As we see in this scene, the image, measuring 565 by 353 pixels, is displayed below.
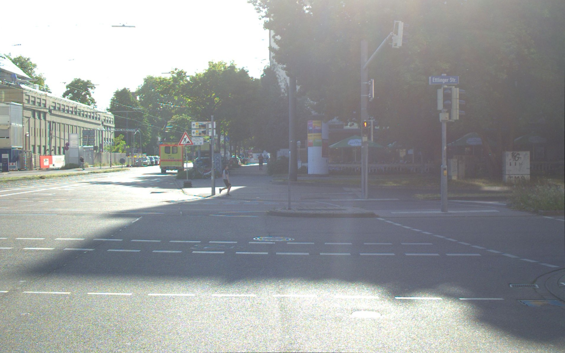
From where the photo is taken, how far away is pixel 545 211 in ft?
80.4

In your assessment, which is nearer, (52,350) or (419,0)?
(52,350)

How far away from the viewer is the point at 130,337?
347 inches

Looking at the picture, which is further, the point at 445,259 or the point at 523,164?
the point at 523,164

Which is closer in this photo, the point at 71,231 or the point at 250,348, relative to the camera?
the point at 250,348

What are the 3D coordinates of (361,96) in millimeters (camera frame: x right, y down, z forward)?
(3622, -3405, 45169)

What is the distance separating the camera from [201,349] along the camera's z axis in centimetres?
830

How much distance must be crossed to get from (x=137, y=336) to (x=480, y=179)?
40866 mm

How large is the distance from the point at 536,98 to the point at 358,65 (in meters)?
8.16

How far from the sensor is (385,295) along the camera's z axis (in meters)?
11.7

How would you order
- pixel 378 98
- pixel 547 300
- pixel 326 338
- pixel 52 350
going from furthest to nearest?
pixel 378 98 → pixel 547 300 → pixel 326 338 → pixel 52 350

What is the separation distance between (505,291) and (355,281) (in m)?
1.92

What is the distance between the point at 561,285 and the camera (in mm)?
12806

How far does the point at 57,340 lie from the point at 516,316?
468 centimetres

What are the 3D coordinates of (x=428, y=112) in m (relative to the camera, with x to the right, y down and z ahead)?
(7.00, -2.83, 47.68)

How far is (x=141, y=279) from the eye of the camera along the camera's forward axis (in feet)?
42.1

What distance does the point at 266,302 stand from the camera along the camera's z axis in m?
10.9

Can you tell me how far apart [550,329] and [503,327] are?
44cm

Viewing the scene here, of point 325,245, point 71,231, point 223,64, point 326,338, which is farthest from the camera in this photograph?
point 223,64

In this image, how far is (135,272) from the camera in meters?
13.7

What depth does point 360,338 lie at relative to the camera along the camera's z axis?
8.96m

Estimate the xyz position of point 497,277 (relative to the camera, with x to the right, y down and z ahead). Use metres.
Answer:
(2.95, 1.41, 13.73)

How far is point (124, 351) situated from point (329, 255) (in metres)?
8.46
